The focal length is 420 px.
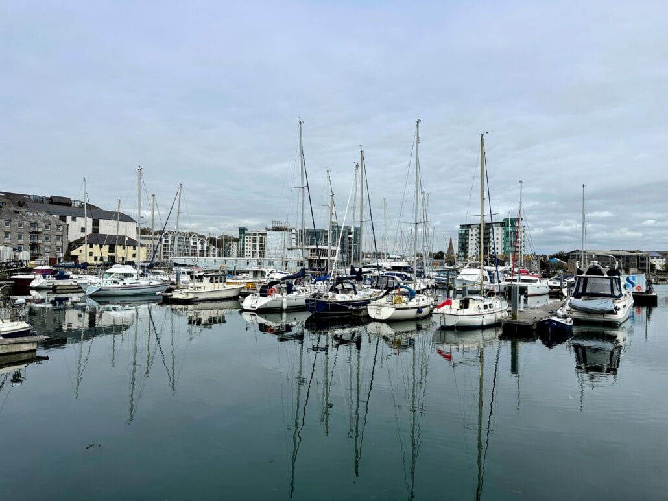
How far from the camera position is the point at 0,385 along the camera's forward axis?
14.7m

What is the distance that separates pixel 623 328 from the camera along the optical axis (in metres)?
31.0

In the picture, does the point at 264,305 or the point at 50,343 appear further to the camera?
the point at 264,305

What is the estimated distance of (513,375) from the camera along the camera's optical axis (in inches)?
703

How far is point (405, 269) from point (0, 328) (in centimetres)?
5669

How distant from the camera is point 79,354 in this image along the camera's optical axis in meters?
20.0

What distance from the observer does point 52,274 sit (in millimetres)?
61656

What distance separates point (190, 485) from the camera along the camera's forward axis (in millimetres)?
8742

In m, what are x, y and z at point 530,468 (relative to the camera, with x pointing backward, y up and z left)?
(-9.61, -4.93, -4.46)

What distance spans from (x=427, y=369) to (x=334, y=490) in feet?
35.3

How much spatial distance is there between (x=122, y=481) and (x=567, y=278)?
254ft

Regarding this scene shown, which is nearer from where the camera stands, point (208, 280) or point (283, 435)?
point (283, 435)

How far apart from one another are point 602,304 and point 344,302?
18389 mm

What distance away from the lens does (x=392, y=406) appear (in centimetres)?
1380

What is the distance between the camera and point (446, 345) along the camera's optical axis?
23.9 m

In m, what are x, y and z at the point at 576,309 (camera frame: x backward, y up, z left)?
(-30.45, -4.24, -17.38)

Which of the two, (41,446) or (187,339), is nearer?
(41,446)

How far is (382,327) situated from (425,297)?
651 cm

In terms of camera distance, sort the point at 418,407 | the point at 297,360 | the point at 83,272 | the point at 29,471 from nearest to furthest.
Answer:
1. the point at 29,471
2. the point at 418,407
3. the point at 297,360
4. the point at 83,272

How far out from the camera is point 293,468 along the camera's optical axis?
959 centimetres

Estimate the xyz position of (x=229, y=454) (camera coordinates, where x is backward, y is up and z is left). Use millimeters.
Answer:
(-10133, -4878, 2501)

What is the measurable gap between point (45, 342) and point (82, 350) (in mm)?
2875

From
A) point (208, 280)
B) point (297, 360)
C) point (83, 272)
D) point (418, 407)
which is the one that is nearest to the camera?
point (418, 407)
